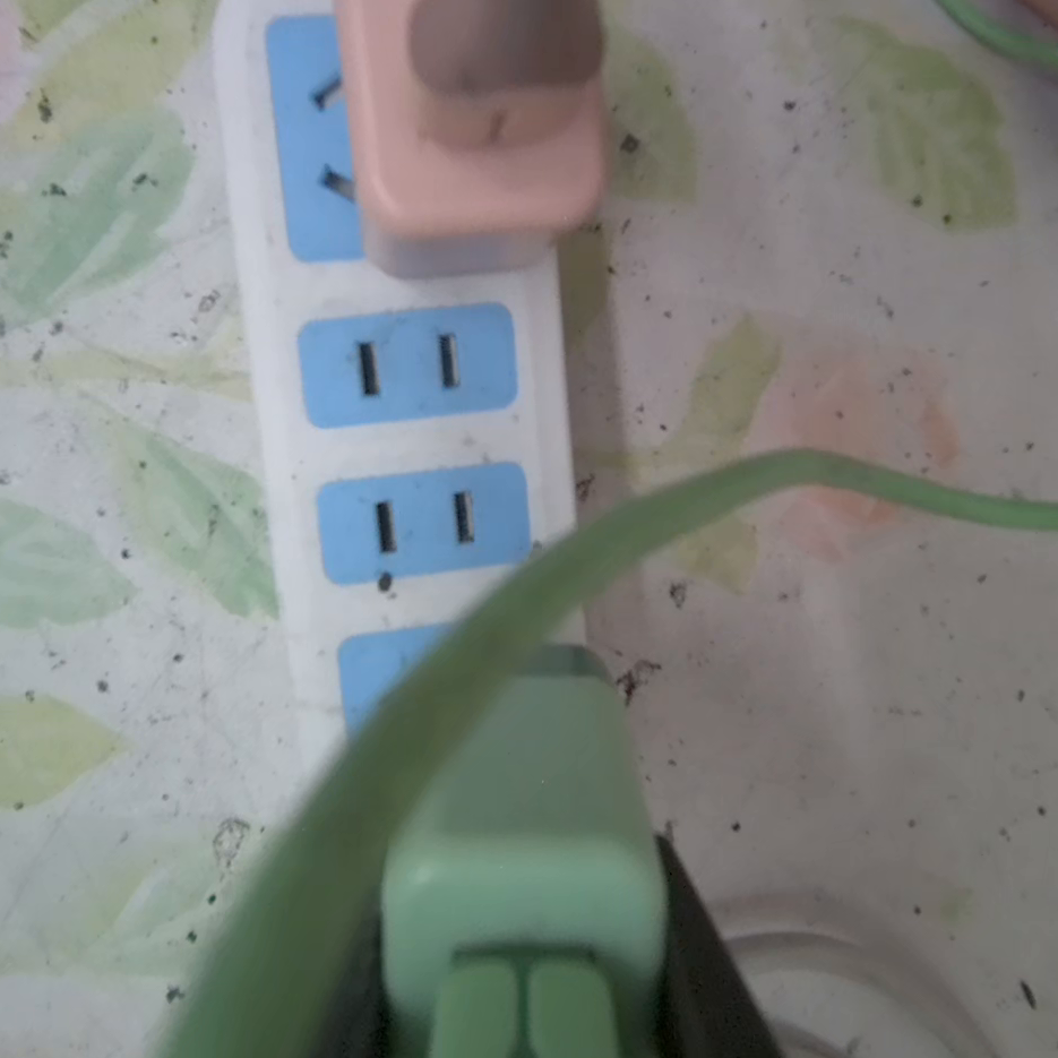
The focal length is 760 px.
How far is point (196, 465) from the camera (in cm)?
14.7
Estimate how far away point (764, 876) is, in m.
0.171
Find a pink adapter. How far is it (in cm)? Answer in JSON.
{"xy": [478, 181], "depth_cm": 7.2}
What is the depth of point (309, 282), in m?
0.118
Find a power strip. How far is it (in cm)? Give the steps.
Position in the image: (410, 379)
Edges: (248, 349), (560, 311)
Span in pixels = √((560 − 248)² + (349 − 311)²) = 314 px
True span ≈ 4.9 cm
Depth = focal length × true span / span in pixels = 760 × 4.9 / 314 = 11.9 cm
